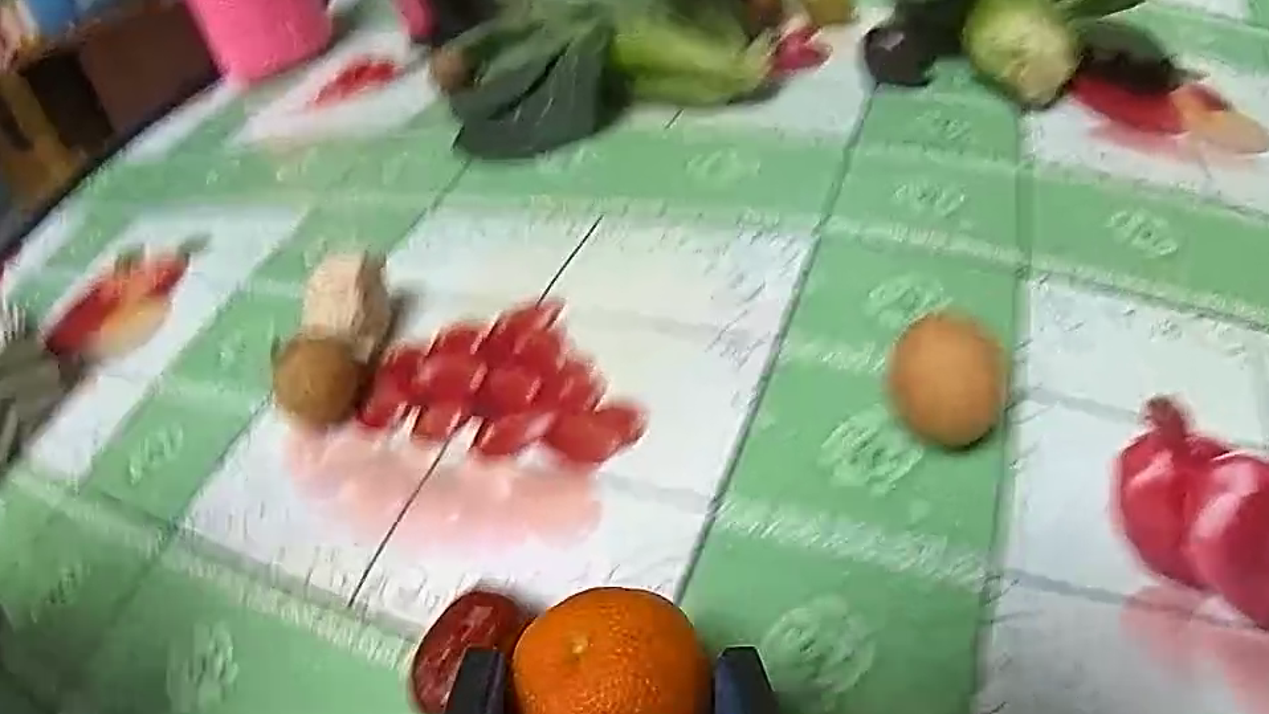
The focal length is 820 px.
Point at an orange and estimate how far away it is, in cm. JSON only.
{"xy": [606, 676], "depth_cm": 10.9}
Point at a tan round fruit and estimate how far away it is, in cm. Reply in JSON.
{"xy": [945, 359], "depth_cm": 15.0}
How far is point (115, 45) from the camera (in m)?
1.261
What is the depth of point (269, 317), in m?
0.254
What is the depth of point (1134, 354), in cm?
16.8
